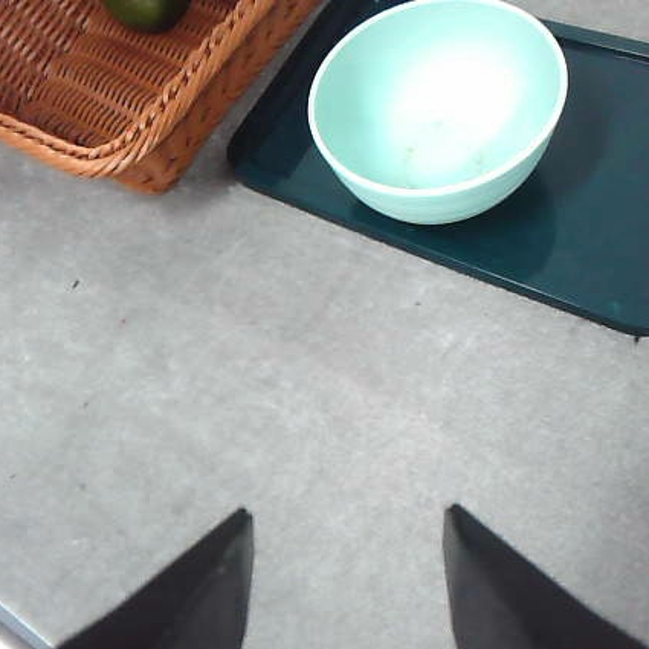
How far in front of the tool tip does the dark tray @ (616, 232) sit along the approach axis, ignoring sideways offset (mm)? 234
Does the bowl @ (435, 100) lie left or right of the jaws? right
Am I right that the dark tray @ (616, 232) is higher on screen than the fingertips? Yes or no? yes
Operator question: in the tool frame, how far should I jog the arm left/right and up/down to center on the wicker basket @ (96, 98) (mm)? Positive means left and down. +161, -71
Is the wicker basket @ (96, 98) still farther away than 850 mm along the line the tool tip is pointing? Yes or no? no
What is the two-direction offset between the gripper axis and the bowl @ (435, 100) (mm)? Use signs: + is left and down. -49, -70
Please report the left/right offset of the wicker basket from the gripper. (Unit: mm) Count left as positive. +161
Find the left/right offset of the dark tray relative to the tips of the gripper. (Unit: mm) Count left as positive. -132
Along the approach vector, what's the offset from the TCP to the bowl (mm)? 298
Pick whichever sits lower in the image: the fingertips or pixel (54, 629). pixel (54, 629)
